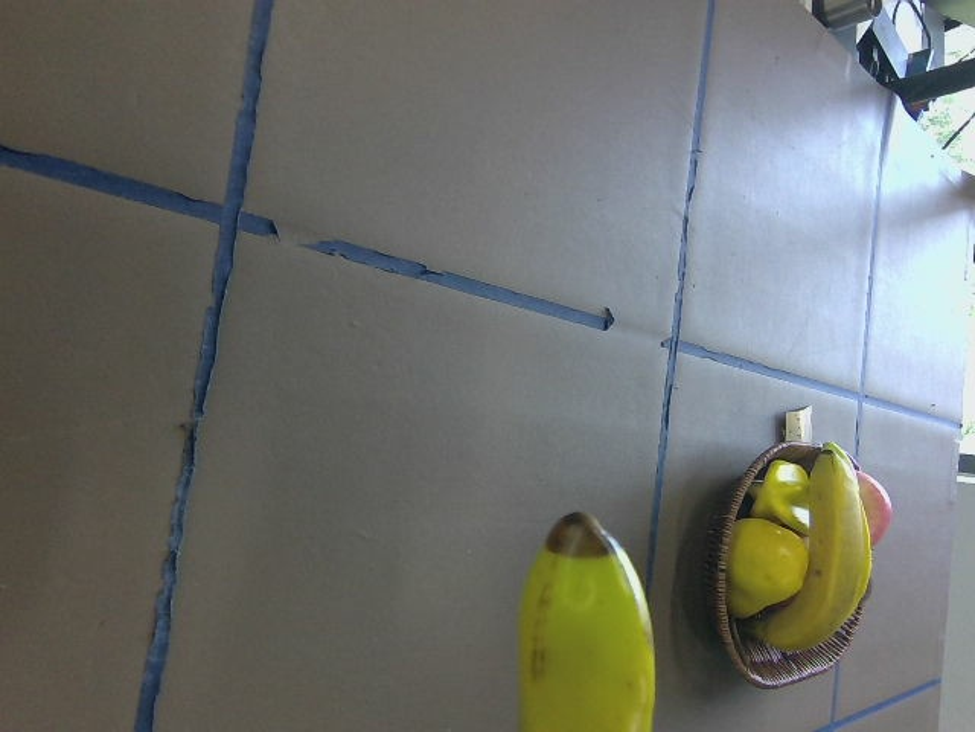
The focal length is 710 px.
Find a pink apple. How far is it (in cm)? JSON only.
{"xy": [875, 499], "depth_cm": 71.3}
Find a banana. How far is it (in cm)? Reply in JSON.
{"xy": [587, 679], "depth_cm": 16.8}
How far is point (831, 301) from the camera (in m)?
0.82
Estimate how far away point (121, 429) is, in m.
0.33
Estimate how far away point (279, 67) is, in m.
0.38
